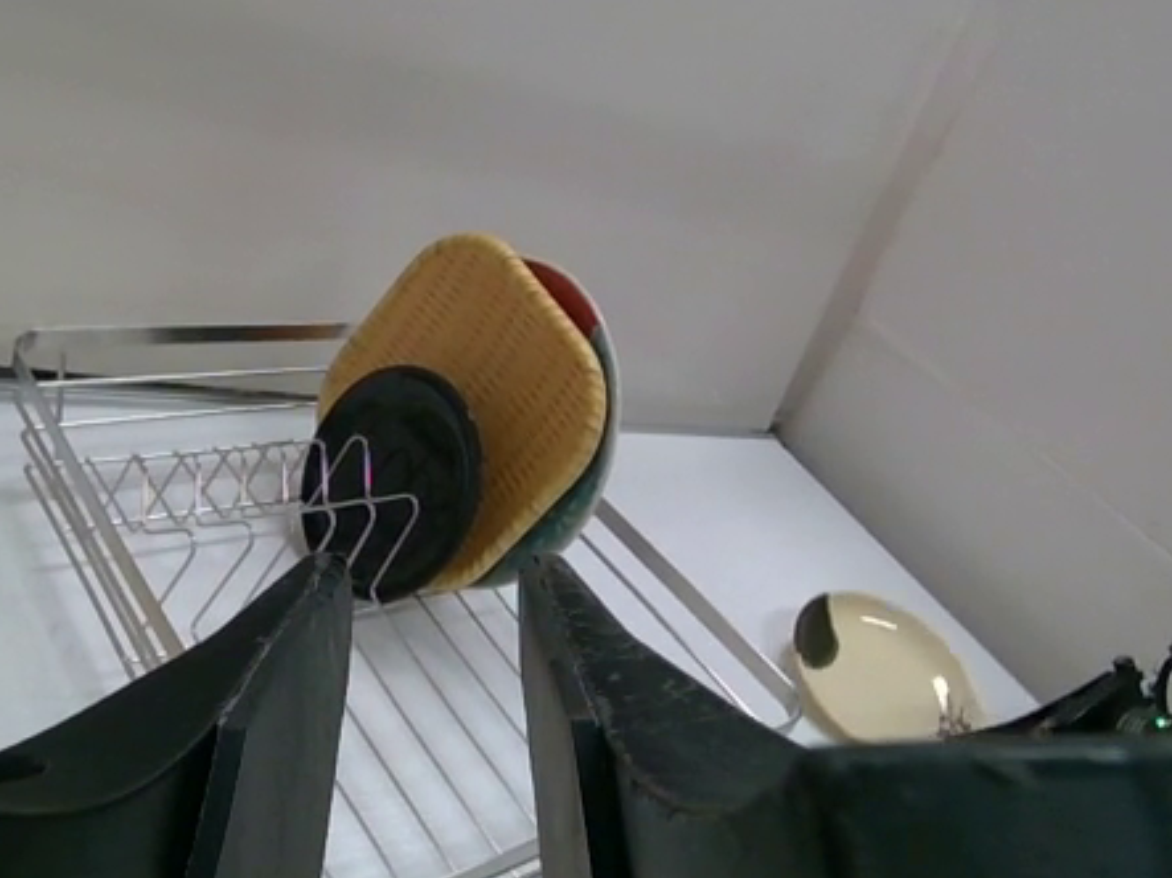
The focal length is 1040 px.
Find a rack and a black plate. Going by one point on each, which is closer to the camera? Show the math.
Rack: pixel (165, 435), depth: about 74.2 cm
Black plate: pixel (400, 435), depth: about 63.3 cm
Compare the depths: 63.3 < 74.2
Closer: black plate
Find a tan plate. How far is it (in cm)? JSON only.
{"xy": [882, 678], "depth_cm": 78.6}
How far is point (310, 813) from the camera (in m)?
0.120
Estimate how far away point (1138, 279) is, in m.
0.823
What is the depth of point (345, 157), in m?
0.757
